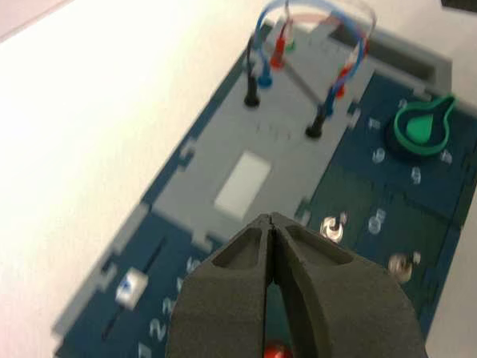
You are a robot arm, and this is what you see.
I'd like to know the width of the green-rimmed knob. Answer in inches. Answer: around 1.7 in
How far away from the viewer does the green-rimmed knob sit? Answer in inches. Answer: around 10.3 in
